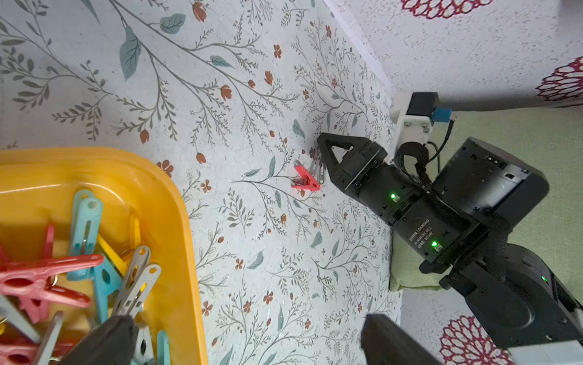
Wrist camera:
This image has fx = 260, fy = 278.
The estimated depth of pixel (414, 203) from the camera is 11.7 inches.
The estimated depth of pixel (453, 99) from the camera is 27.7 inches.
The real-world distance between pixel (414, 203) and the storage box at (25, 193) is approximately 13.2 inches.
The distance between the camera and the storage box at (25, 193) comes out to 5.3 inches.
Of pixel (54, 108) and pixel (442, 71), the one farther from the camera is pixel (442, 71).
